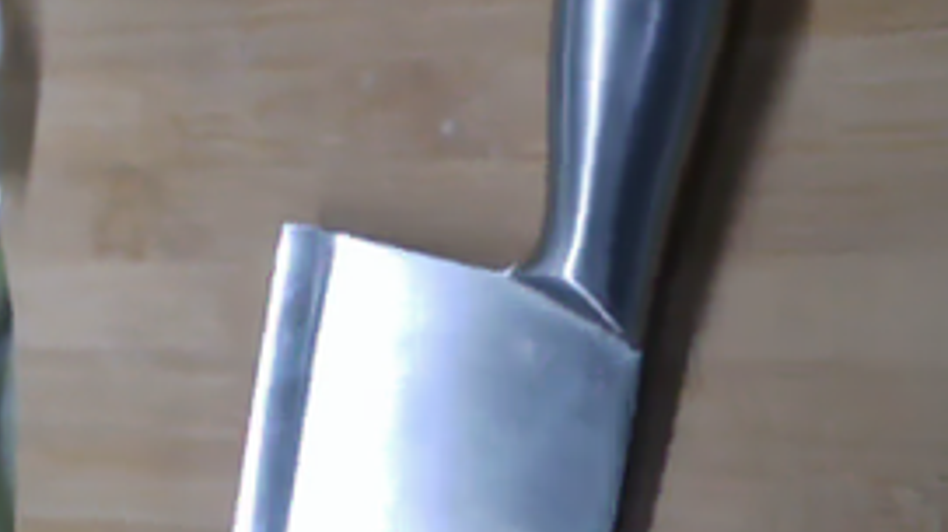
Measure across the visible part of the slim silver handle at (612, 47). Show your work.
Physical span ≈ 2.9 cm
Edges: (554, 39), (710, 61)
Span in pixels = sqrt((710 - 554)^2 + (61 - 39)^2) = 158 px
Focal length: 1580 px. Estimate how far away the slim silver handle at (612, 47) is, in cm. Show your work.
Depth = focal length * physical span / span in pixels = 1580 * 2.9 / 158 = 29.0 cm
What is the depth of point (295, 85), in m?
0.33
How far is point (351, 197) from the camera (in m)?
0.33
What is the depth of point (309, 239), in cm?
32.5
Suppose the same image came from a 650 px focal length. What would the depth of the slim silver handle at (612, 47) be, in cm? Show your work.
Depth = focal length * physical span / span in pixels = 650 * 2.9 / 158 = 11.9 cm
